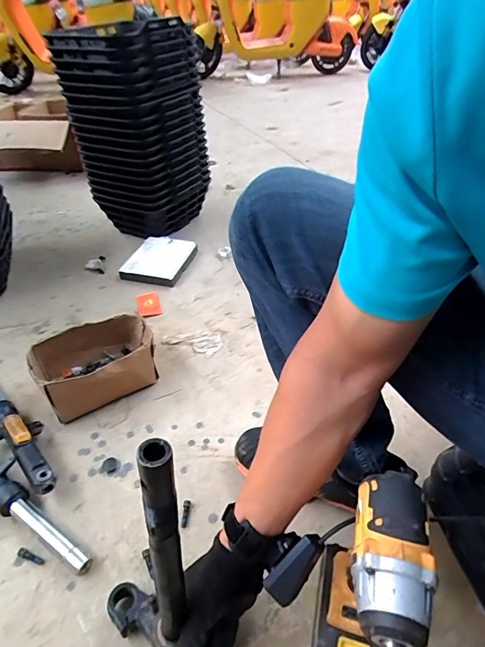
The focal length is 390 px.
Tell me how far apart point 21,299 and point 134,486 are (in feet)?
2.065

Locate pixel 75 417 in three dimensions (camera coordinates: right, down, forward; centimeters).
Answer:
(-30.4, 17.1, 71.3)

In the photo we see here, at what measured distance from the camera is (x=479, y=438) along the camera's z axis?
37.0 centimetres

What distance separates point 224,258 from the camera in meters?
1.120

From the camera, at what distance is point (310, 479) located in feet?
1.246

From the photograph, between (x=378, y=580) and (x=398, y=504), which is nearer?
(x=378, y=580)

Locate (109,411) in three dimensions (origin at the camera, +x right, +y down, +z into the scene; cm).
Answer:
(-24.5, 16.2, 72.5)

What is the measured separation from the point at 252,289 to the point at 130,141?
77.4cm

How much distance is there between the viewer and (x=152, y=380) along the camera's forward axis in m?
0.770

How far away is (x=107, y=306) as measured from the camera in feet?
3.254

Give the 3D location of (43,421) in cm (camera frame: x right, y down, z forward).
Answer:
(-36.0, 17.7, 71.2)

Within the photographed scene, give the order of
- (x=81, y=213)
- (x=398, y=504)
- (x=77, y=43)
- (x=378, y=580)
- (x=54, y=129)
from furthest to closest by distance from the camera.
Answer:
1. (x=54, y=129)
2. (x=81, y=213)
3. (x=77, y=43)
4. (x=398, y=504)
5. (x=378, y=580)

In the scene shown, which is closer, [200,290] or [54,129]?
[200,290]

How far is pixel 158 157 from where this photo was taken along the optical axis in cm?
106.0

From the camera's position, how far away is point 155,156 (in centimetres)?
105.2

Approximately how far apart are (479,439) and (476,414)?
0.031m

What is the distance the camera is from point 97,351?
2.678 ft

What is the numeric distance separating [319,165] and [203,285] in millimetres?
984

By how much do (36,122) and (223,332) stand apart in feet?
4.468

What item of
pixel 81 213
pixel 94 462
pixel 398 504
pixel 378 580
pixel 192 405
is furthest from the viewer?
pixel 81 213

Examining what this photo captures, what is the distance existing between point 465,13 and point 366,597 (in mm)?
363

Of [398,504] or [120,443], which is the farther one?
[120,443]

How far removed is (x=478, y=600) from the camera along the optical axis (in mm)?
492
